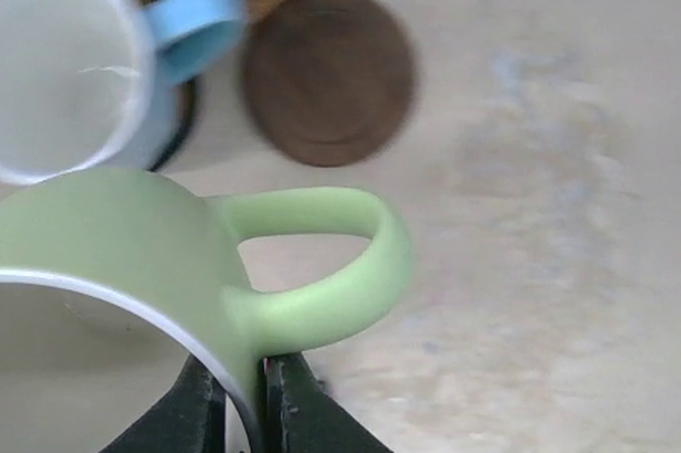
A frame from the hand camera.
- If pixel size alone were used to judge real size, would that method underestimate or overestimate the green cup relative to the white mug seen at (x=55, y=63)?
- Overestimate
- Turning the photo upside down by spinning it 180 degrees, on which side would the green cup appear, left or right?
- Right
- Were the green cup exchanged with an item placed at the very middle of the picture, in which direction, right or left, would the green cup be carried?
- Right
- To centre the white mug in the photo, should the white mug be slid left or right, as seen from the camera?
- Right
- Of two statements, 'the white mug is left of the centre' and 'the white mug is right of the centre', which is true, the first or the second?
- The first
